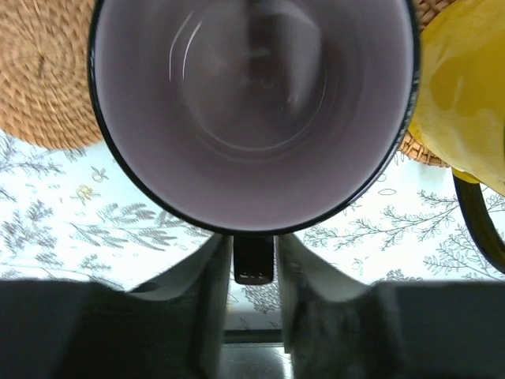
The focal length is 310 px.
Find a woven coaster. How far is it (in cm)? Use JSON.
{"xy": [46, 110], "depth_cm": 16.9}
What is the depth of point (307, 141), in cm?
14.4
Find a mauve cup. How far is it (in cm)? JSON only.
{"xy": [253, 114], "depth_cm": 16.0}
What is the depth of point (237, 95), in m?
0.156
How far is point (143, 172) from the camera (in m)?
0.092
